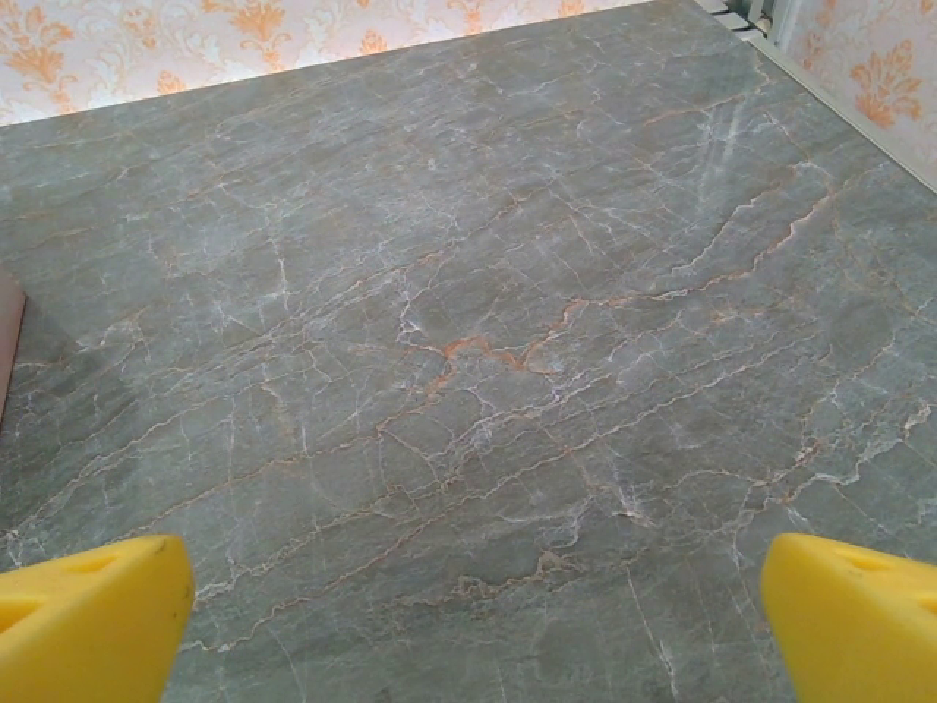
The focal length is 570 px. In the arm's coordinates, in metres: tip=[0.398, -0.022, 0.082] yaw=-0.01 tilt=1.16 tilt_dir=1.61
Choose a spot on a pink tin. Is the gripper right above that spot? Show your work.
Pink tin: pixel (6, 344)
Going straight down, the gripper lands at: (507, 656)
Gap right in the image: about -0.197 m
Gap up in the image: about 0.114 m
Image right, in the arm's axes = (cos(yaw), sin(yaw)) = (cos(-0.01), sin(-0.01)) = (1.000, -0.010)
Image up, in the arm's axes = (-sin(yaw), cos(yaw)) = (0.010, 1.000)
Move = gap right * image right + gap up * image up = -0.197 * (1.000, -0.010) + 0.114 * (0.010, 1.000) = (-0.196, 0.116) m
New position = tip + move = (0.398, -0.022) + (-0.196, 0.116) = (0.202, 0.094) m
Distance to move = sqrt((-0.196)^2 + 0.116^2) = 0.228 m
Lined up (within 0.02 m)? 0.228 >= 0.02, so no
